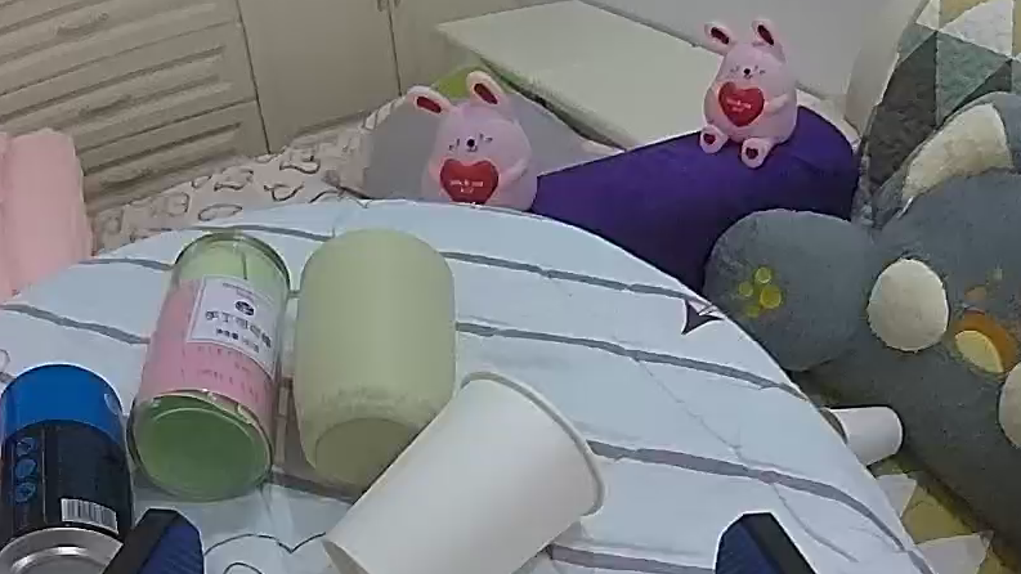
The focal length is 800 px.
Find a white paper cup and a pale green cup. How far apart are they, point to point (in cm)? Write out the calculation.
White paper cup: pixel (465, 518), depth ≈ 26.4 cm
Pale green cup: pixel (371, 363), depth ≈ 32.5 cm
Gap across the image ≈ 6.2 cm
Depth gap = 32.5 − 26.4 = 6.1 cm
Distance = √(gap across the image² + depth gap²) = √(6.2² + 6.1²) = 8.7 cm
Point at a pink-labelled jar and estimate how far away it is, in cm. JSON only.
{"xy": [210, 382], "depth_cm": 31.9}
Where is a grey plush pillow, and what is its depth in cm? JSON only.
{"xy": [999, 363], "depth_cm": 60.1}
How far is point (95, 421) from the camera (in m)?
0.326
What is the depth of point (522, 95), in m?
1.420
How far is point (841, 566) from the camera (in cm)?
27.9
